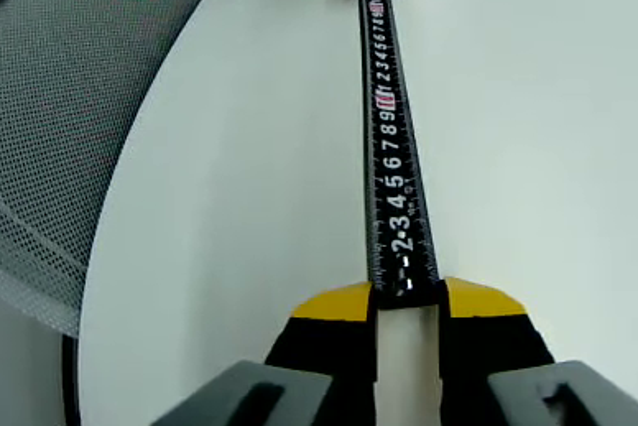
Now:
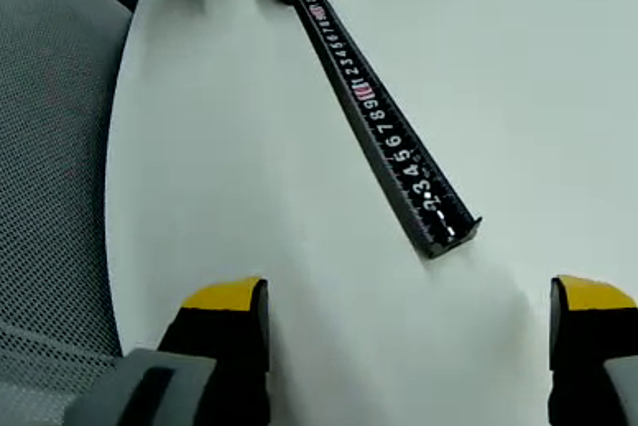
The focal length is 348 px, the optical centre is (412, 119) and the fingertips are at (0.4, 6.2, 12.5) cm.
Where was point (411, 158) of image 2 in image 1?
[402, 188]
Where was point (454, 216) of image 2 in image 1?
[420, 269]
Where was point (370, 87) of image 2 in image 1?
[394, 99]
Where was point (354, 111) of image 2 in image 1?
[367, 118]
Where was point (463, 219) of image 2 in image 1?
[427, 275]
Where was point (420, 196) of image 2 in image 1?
[392, 233]
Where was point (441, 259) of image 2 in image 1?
[389, 313]
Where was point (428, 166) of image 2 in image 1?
[416, 203]
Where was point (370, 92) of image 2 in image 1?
[392, 104]
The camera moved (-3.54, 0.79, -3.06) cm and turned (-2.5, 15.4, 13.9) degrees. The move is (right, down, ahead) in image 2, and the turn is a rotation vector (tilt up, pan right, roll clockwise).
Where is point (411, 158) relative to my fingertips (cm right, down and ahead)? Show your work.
Match in image 1: (402, 188)
Lens distortion: small
Without the rotation = (402, 188) rotated by (2.5, -15.4, -13.9) degrees = (323, 187)
Parallax in x = 323 - 411 = -88 px
Pixels from centre = 323 - 412 = -89 px
Depth = (focal length * move right - pixels from centre * move ahead) / parallax = (348 * (-3.54) - (-89) * (-3.06)) / (-88) = (-1231.92 - 272.34) / (-88) = -1504.26 / (-88) = 17.1 cm
Right of the camera = (x - centre x) * depth / focal length = (411 - 412) * 17.1 / 348 = 0.0 cm
Down from the camera = (y - centre y) * depth / focal length = (158 - 119) * 17.1 / 348 = 1.9 cm
From the fingertips = (right, down, depth) - fingertips = (0.0, 1.9, 17.1) - (0.4, 6.2, 12.5) = (-0.4, -4.3, 4.6) cm
Would closing now pinch that exact spot? no
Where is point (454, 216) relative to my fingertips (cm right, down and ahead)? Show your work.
Match in image 1: (420, 269)
Lens distortion: small
Without the rotation = (420, 269) rotated by (2.5, -15.4, -13.9) degrees = (361, 259)
Parallax in x = 361 - 454 = -93 px
Pixels from centre = 361 - 412 = -51 px
Depth = (focal length * move right - pixels from centre * move ahead) / parallax = (348 * (-3.54) - (-51) * (-3.06)) / (-93) = (-1231.92 - 156.06) / (-93) = -1387.98 / (-93) = 14.9 cm
Right of the camera ≈ 1.9 cm
Down from the camera ≈ 4.3 cm
From the fingertips = (right, down, depth) - fingertips = (1.9, 4.3, 14.9) - (0.4, 6.2, 12.5) = (1.5, -1.9, 2.4) cm
Would closing now pinch that exact spot? no
